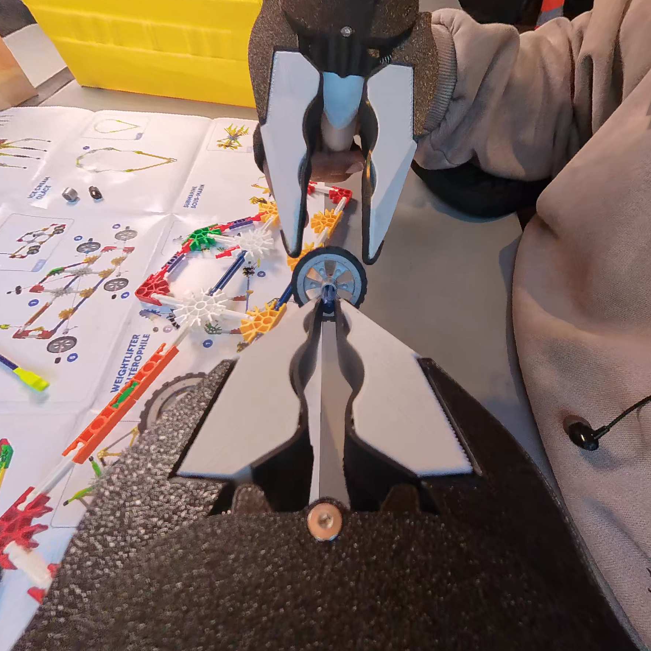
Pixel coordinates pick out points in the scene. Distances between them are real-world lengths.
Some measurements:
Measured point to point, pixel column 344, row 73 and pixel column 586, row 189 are 175mm apart.
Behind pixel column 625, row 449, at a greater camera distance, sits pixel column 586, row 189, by 53mm.
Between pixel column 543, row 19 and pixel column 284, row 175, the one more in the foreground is pixel column 284, row 175.
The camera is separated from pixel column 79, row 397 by 192mm.
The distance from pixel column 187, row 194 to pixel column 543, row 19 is 2378mm.
